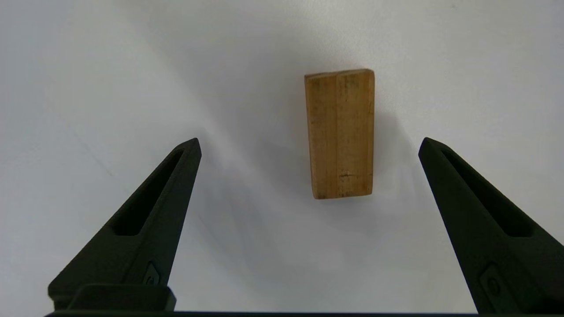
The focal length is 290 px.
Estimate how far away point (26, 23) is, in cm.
14.4
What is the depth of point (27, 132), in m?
0.163
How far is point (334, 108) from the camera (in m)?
0.135
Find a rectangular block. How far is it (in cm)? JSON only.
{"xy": [339, 91], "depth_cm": 13.2}
